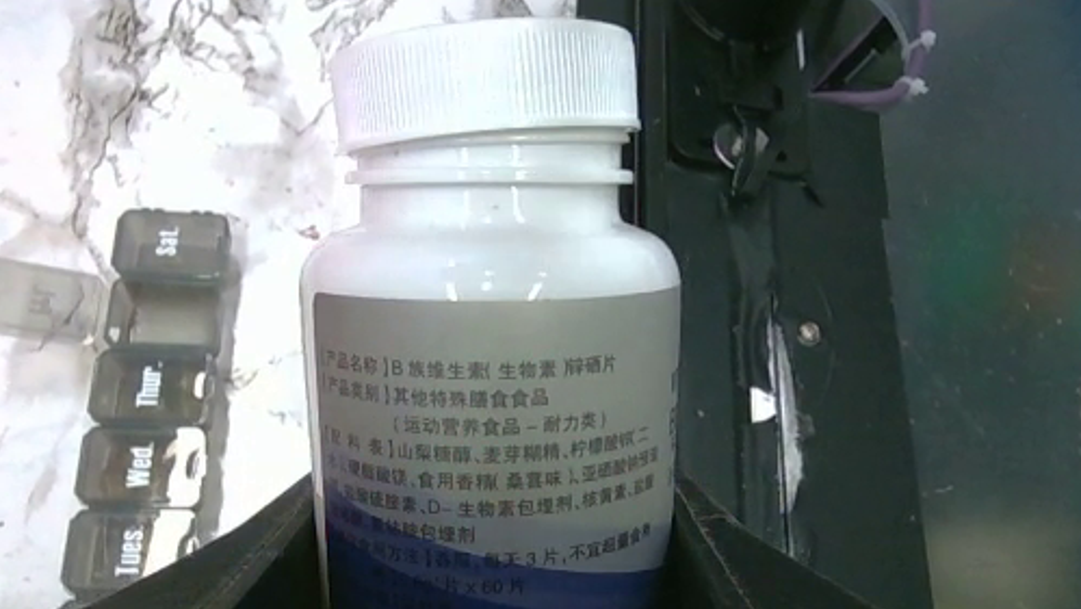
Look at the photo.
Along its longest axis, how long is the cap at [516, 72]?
about 3.5 cm

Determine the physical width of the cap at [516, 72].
about 1.1 cm

